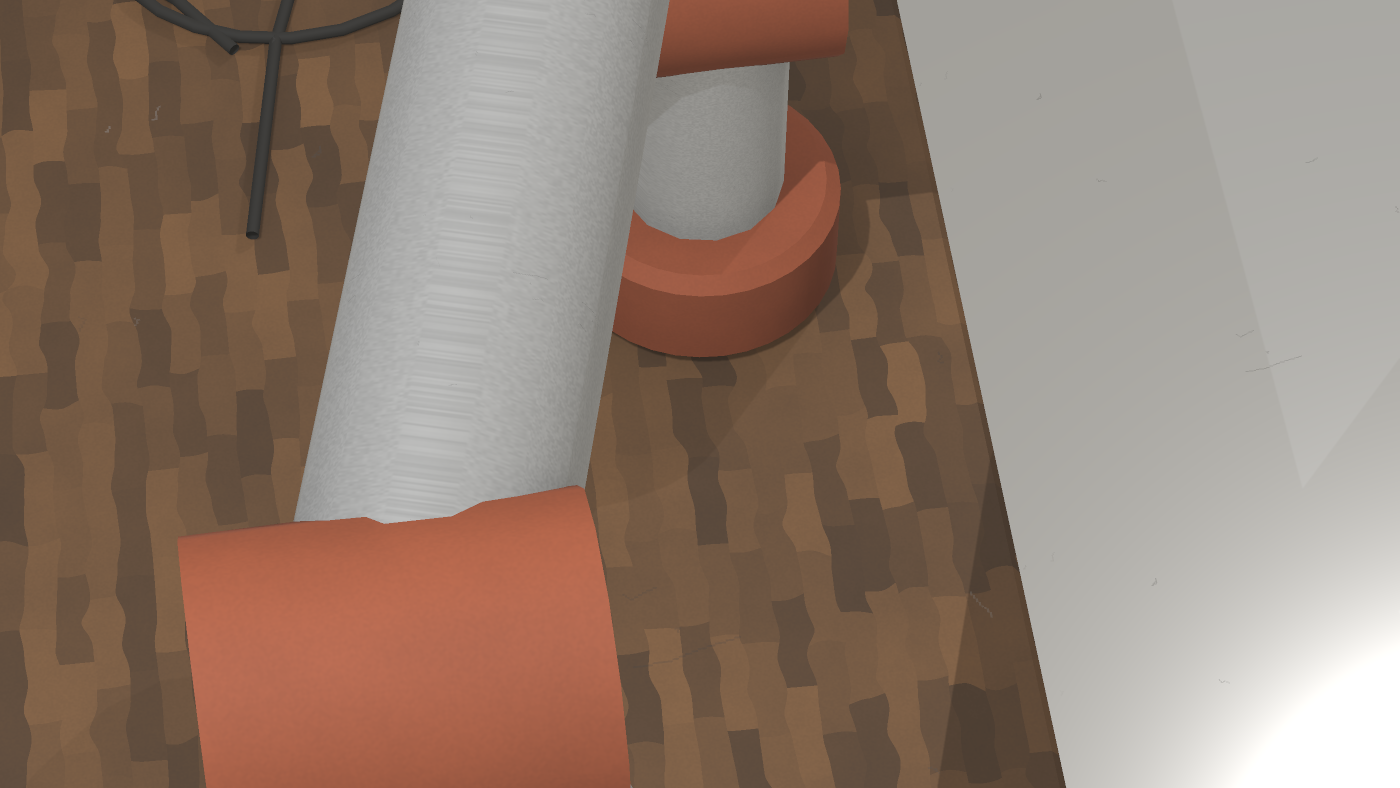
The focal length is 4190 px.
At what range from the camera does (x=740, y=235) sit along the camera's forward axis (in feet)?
3.703

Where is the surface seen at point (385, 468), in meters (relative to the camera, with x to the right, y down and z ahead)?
(-0.048, 0.011, 0.645)

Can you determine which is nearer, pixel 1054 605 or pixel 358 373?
pixel 358 373

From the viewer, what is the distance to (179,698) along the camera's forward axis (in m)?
1.080

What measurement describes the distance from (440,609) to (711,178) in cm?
49.2

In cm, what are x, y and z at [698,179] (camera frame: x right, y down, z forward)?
(0.0, -5.7, 110.7)

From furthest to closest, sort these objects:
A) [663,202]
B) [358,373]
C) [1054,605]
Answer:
[1054,605] > [663,202] > [358,373]

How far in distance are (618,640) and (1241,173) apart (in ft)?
4.098

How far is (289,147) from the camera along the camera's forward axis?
119.0 centimetres

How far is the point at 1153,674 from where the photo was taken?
209.2 centimetres

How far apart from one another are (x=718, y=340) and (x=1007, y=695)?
13.0cm

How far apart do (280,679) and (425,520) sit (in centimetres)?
3.6

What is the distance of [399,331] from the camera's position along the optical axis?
65.8cm

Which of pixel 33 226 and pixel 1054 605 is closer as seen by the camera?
pixel 33 226

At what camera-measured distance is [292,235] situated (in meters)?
1.171

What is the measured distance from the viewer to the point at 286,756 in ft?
2.032

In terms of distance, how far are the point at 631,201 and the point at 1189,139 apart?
5.367ft

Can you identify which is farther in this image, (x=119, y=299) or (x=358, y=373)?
(x=119, y=299)

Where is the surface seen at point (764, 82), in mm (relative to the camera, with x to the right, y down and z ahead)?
(17, -81, 1085)

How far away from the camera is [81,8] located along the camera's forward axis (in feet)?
4.004

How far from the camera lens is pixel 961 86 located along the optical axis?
232.1cm

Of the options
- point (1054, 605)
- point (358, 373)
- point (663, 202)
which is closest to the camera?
point (358, 373)
